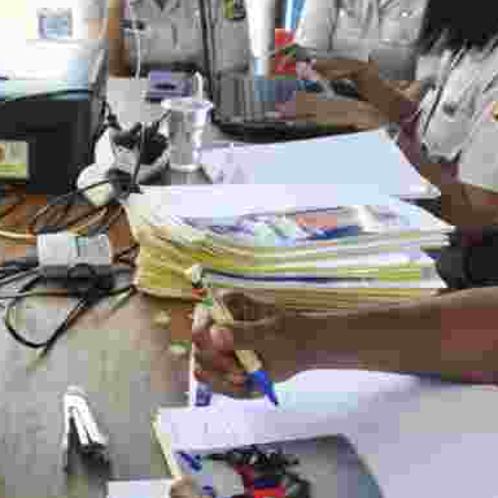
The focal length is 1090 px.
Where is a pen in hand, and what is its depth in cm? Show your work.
Position in the image: (226, 320)
Opposite edges: (191, 267), (276, 405)
Size in pixels = √((276 − 191)² + (405 − 267)²) = 162 px
True size ≈ 14.4 cm
Distance = focal length × true size ÷ size in pixels = 1090 × 14.4 ÷ 162 = 96.9 cm
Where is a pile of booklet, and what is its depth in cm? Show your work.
Position in the image: (284, 244)
Opposite edges: (134, 234), (444, 244)
Size in pixels = √((444 − 134)² + (244 − 234)²) = 310 px
True size ≈ 33.0 cm
Distance = focal length × true size ÷ size in pixels = 1090 × 33.0 ÷ 310 = 116.0 cm
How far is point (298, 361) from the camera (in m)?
1.01
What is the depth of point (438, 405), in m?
0.98
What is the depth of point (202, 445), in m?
0.91
